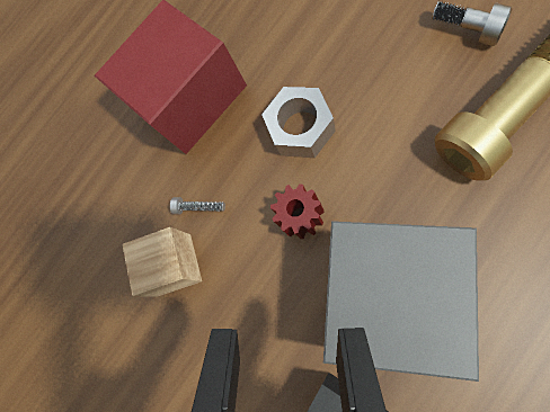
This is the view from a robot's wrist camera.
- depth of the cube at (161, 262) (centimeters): 20.0
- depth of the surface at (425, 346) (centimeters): 14.5
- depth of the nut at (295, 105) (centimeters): 22.2
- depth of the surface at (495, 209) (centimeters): 19.9
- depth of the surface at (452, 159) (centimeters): 20.0
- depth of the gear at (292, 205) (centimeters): 20.9
